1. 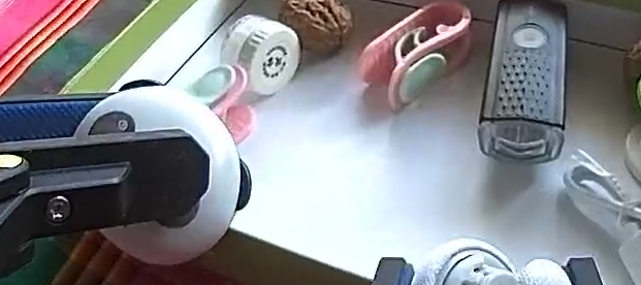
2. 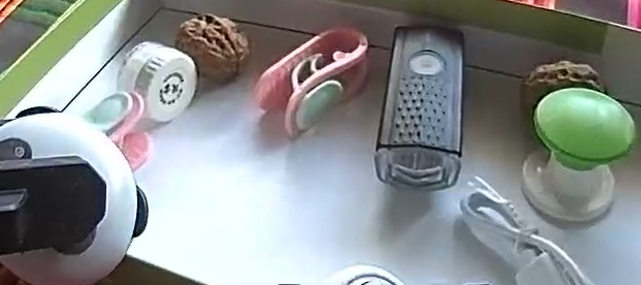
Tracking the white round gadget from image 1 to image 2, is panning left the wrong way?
no
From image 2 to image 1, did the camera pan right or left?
left
